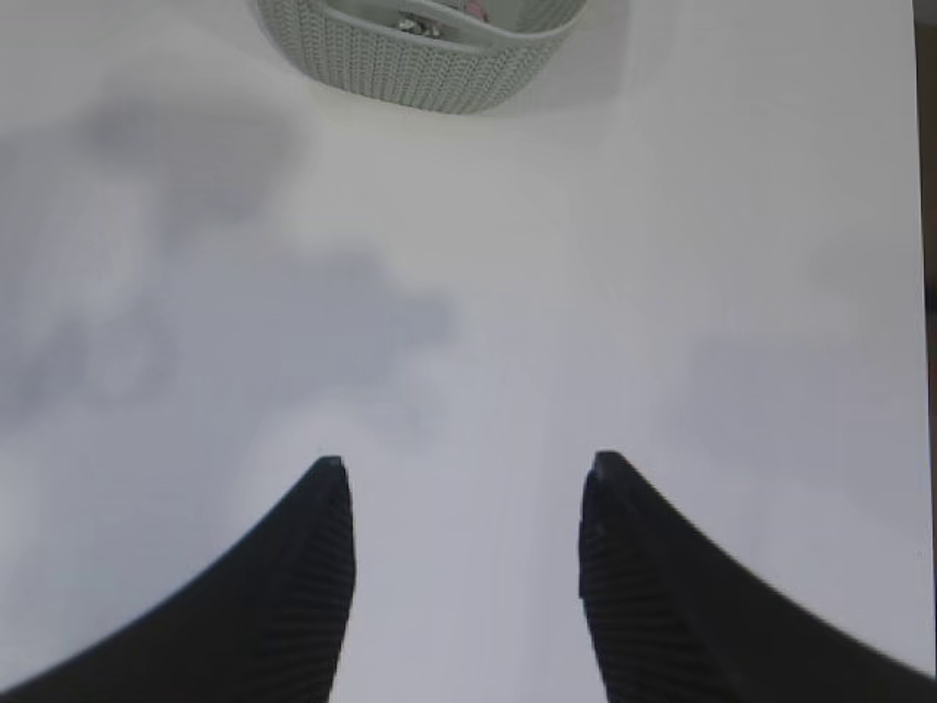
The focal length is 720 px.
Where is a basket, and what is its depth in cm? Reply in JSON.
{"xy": [426, 59], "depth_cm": 30.8}
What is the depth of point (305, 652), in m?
0.09
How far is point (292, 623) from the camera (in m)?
0.08
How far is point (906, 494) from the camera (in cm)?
37.9
